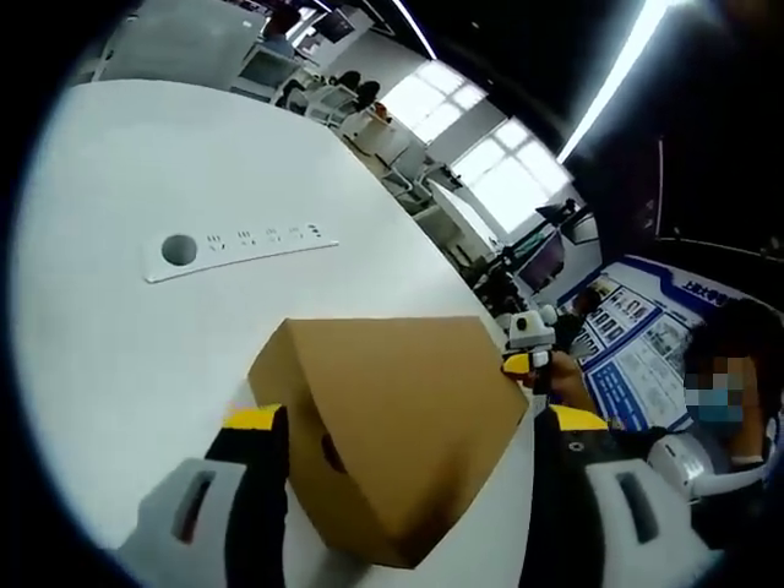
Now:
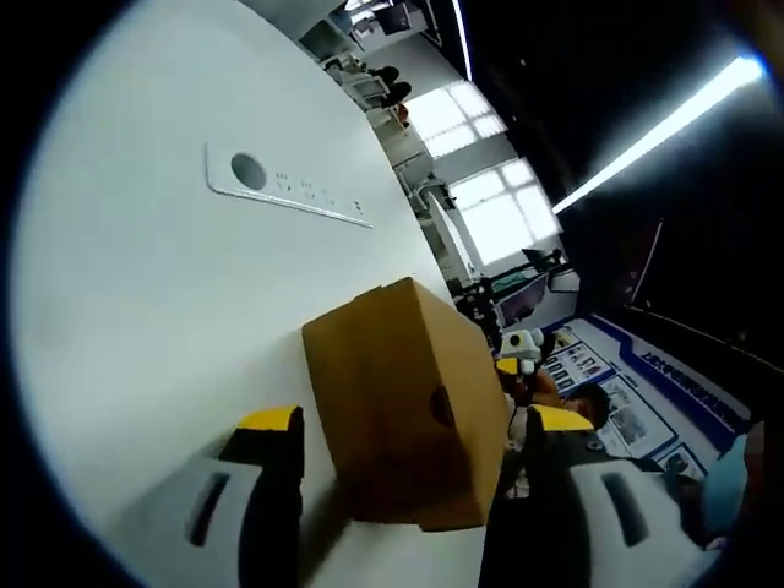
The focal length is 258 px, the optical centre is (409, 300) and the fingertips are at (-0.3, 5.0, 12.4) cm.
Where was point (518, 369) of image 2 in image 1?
[530, 365]
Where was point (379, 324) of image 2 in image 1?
[314, 356]
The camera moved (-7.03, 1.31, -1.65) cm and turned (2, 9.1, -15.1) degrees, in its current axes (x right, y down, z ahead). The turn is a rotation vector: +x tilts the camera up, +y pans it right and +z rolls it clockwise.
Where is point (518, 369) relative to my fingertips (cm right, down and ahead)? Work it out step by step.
Same point in image 1: (530, 365)
Lens distortion: small
With the camera's turn undone = (530, 365) rotated by (-2, -9.1, 15.1) degrees = (464, 394)
Disparity in x = 464 - 518 = -54 px
Pixels from centre = 464 - 409 = 55 px
Depth = (focal length * move right - pixels from centre * move ahead) / disparity = (258 * (-7.03) - 55 * (-1.65)) / (-54) = (-1813.74 - (-90.75)) / (-54) = -1722.99 / (-54) = 31.9 cm
Right of the camera: about 14.8 cm
Down from the camera: about 9.3 cm
Offset = (right, down, depth) - fingertips = (14.8, 9.3, 31.9) - (-0.3, 5.0, 12.4) = (15.1, 4.3, 19.5) cm
If I closed now, would that point be between the fingertips? no
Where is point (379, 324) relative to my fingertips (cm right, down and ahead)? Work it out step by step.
Same point in image 1: (314, 356)
Lens distortion: small
With the camera's turn undone = (314, 356) rotated by (-2, -9.1, 15.1) degrees = (250, 336)
Disparity in x = 250 - 379 = -129 px
Pixels from centre = 250 - 409 = -159 px
Depth = (focal length * move right - pixels from centre * move ahead) / disparity = (258 * (-7.03) - (-159) * (-1.65)) / (-129) = (-1813.74 - 262.35) / (-129) = -2076.09 / (-129) = 16.1 cm
Right of the camera = (x - centre x) * depth / focal length = (379 - 409) * 16.1 / 258 = -1.9 cm
Down from the camera = (y - centre y) * depth / focal length = (324 - 300) * 16.1 / 258 = 1.5 cm
Offset = (right, down, depth) - fingertips = (-1.9, 1.5, 16.1) - (-0.3, 5.0, 12.4) = (-1.6, -3.5, 3.7) cm
If I closed now, would that point be between the fingertips? no
